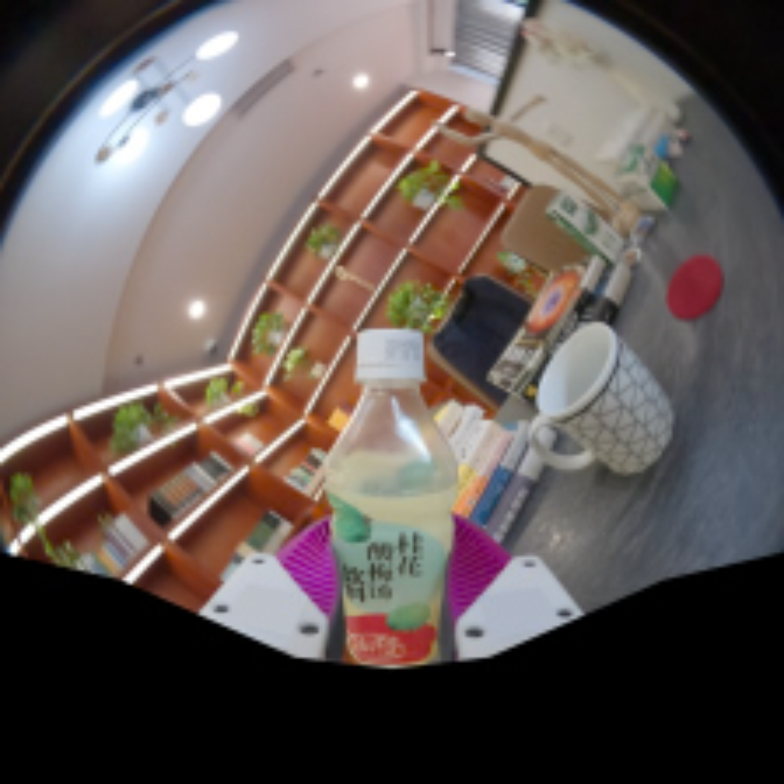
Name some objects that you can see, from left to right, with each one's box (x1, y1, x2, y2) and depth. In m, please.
wooden bookshelf: [0, 91, 525, 612], 2.613 m
ceiling light fixture: [189, 301, 206, 318], 1.956 m
green potted plant: [206, 378, 231, 410], 2.065 m
book: [234, 434, 266, 458], 2.041 m
green potted plant: [252, 312, 287, 357], 2.348 m
green potted plant: [284, 346, 326, 382], 2.448 m
green potted plant: [304, 224, 343, 259], 2.228 m
green potted plant: [385, 280, 448, 332], 2.203 m
green potted plant: [396, 161, 462, 210], 2.028 m
book: [455, 427, 514, 518], 0.313 m
book: [469, 420, 528, 525], 0.302 m
book: [486, 427, 556, 542], 0.293 m
white patterned mug: [528, 322, 676, 476], 0.152 m
green white box: [546, 192, 623, 262], 0.336 m

